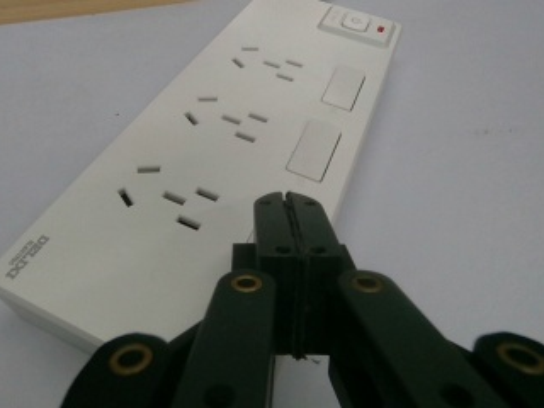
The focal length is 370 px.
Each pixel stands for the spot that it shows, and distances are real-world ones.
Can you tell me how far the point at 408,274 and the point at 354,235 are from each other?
0.081ft

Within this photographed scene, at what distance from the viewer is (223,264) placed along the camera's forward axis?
0.355ft

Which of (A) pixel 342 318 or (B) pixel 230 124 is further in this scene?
(B) pixel 230 124

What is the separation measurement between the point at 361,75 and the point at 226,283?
0.138 metres

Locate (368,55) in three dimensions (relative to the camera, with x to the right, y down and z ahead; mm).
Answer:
(48, -75, 188)

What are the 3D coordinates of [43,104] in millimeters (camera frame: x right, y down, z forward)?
(-113, -49, 172)

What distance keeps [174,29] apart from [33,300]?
18.8 centimetres

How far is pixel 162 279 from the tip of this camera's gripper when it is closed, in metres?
0.038

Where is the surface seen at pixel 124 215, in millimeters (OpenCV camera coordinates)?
(-47, 4, 114)

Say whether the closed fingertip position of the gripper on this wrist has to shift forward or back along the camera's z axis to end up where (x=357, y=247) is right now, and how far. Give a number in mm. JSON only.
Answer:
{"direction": "forward", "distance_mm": 35}

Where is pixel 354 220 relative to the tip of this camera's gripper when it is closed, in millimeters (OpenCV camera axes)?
(31, 0, 42)

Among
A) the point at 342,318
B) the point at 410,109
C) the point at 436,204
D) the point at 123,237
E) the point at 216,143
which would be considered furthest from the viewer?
the point at 410,109

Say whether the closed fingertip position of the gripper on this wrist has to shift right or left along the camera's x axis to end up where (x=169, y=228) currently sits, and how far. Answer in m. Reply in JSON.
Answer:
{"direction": "left", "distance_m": 0.035}

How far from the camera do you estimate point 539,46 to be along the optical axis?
265 mm

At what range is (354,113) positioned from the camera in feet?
0.522

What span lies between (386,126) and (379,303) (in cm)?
14.7

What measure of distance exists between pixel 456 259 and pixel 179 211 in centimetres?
10.9

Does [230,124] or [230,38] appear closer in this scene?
[230,124]

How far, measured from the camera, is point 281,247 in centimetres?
7.9

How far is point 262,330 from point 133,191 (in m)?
0.082

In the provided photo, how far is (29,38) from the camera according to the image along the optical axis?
0.203 m

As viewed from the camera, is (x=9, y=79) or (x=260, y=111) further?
(x=9, y=79)

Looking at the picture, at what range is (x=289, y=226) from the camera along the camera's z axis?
3.41 inches

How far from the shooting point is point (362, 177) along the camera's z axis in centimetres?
17.0

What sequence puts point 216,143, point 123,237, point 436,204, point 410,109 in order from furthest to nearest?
1. point 410,109
2. point 436,204
3. point 216,143
4. point 123,237

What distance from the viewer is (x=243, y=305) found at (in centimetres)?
6.3

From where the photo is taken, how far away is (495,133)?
0.662 feet
